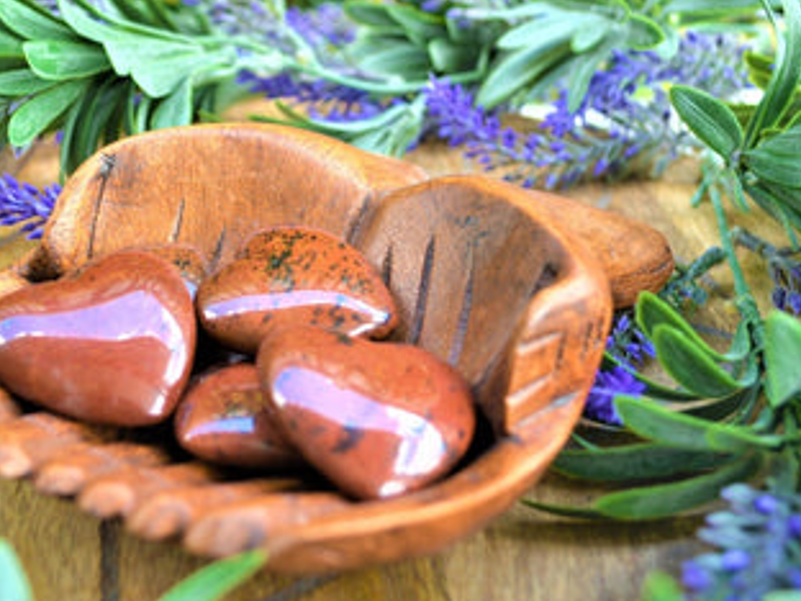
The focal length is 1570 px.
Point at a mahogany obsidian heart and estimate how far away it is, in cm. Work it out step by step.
Position in the image: (368, 409)
Edges: (258, 360), (465, 450)
Size in pixels = sqrt((465 - 258)^2 + (450 - 360)^2) = 226 px
True size: about 3.4 cm
Depth = focal length * true size / size in pixels = 1570 * 3.4 / 226 = 23.6 cm
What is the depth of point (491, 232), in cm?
26.4
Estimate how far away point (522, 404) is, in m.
0.240
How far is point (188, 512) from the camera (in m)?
0.222
